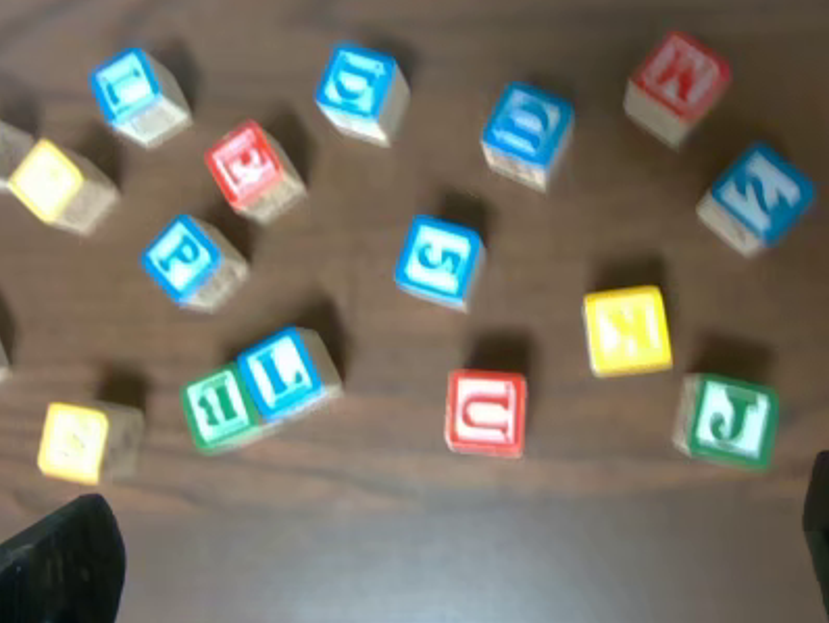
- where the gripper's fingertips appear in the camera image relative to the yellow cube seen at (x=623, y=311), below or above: below
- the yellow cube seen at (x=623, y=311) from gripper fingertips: 19 cm
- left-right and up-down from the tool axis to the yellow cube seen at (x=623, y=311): right 7 cm and down 5 cm
